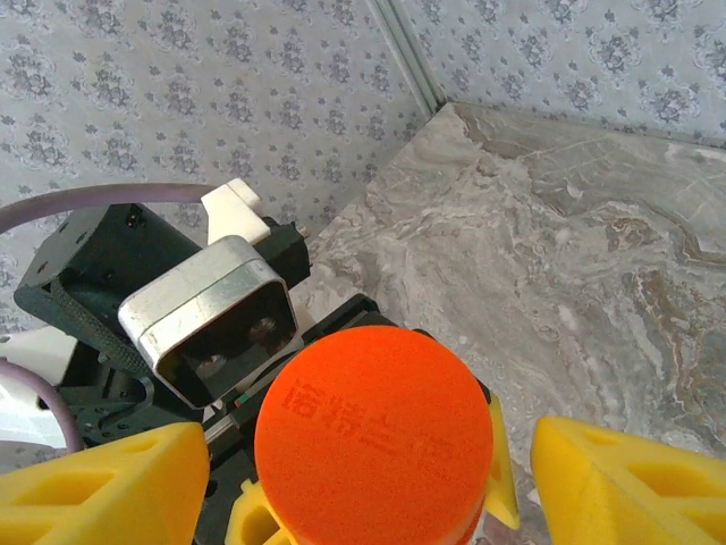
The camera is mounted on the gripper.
With respect to the gripper tips, the lateral displacement of the orange cap is 0.1 centimetres right.
